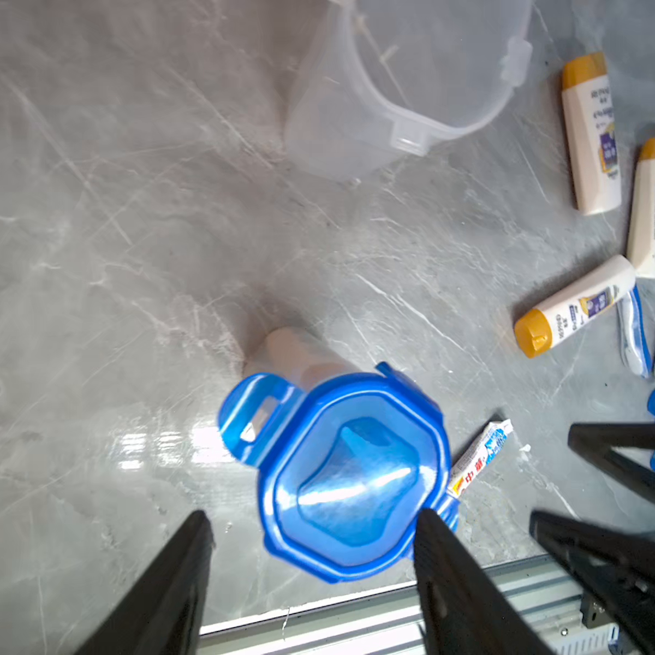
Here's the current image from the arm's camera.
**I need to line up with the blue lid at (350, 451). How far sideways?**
right: 0.014 meters

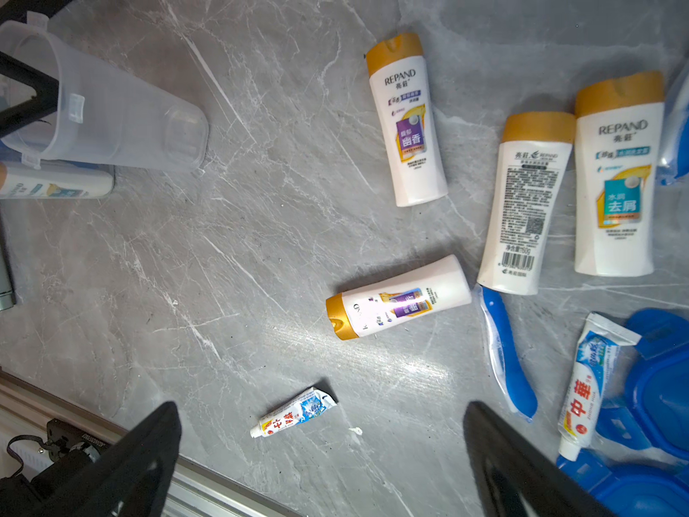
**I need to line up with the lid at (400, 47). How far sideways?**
right: 0.058 meters

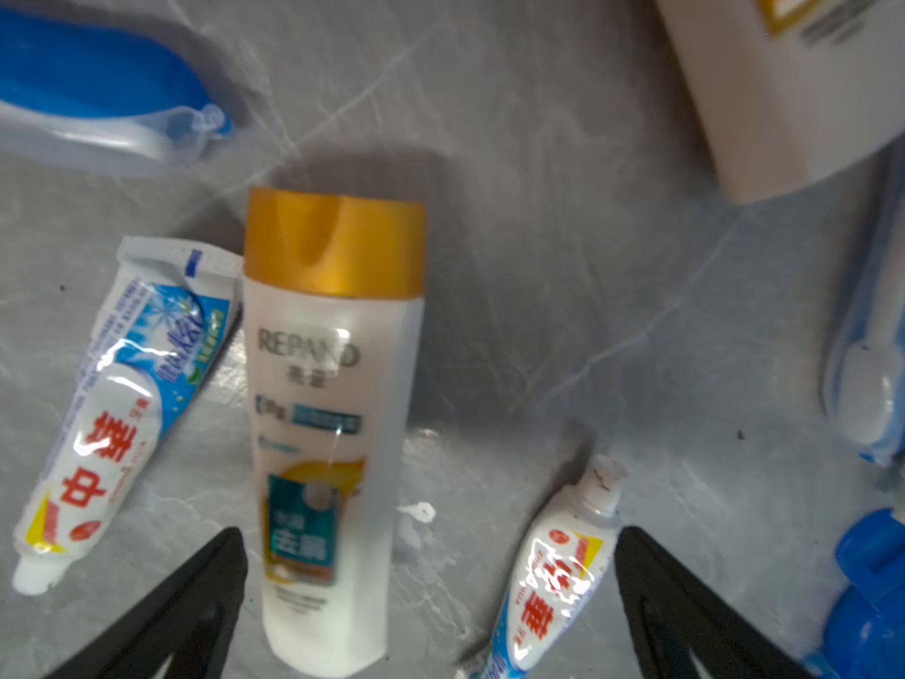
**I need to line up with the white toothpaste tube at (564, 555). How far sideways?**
right: 0.042 meters

